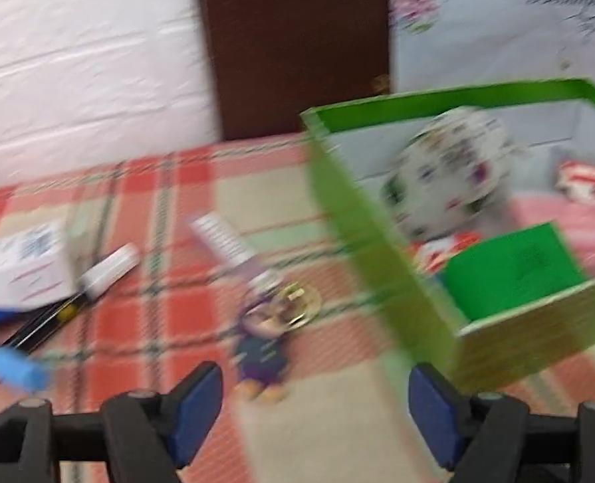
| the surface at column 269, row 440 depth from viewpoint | 22.8 cm |
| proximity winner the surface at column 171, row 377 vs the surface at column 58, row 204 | The surface at column 171, row 377 |
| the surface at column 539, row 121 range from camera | 40.0 cm |
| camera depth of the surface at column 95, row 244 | 35.2 cm |
